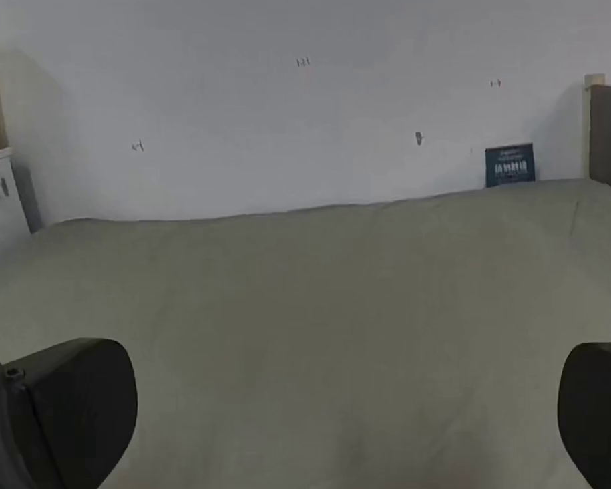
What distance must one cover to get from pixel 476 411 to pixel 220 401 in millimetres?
339

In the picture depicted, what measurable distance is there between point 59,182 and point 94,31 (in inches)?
24.81

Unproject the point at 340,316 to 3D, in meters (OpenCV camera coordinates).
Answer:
(0.059, 0.128, 0.660)

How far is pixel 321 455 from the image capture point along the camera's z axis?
0.42m

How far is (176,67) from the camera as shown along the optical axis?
112.6cm

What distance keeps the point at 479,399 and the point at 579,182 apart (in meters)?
0.90

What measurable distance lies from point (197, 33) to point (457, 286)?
3.491ft

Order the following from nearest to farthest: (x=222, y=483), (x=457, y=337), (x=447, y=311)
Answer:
(x=222, y=483) < (x=457, y=337) < (x=447, y=311)

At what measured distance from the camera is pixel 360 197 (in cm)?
123.4

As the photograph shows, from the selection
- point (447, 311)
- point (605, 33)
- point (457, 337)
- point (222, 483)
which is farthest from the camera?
point (605, 33)

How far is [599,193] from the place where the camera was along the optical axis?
833mm

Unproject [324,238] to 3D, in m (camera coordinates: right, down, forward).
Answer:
(0.047, -0.014, 0.970)

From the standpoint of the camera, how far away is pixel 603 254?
608 mm

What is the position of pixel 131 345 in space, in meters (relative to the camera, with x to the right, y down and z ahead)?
(-0.316, 0.194, 0.645)

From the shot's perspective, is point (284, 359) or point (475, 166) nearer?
point (284, 359)

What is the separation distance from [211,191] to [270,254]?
473 millimetres

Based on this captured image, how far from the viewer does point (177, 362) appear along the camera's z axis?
1.965ft

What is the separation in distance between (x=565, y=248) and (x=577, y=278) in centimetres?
12.2

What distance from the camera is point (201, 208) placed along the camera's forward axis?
132.5cm

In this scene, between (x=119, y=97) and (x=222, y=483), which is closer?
(x=222, y=483)

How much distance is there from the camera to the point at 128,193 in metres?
1.34

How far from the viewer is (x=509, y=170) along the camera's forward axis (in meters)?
1.13

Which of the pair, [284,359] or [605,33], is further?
[605,33]
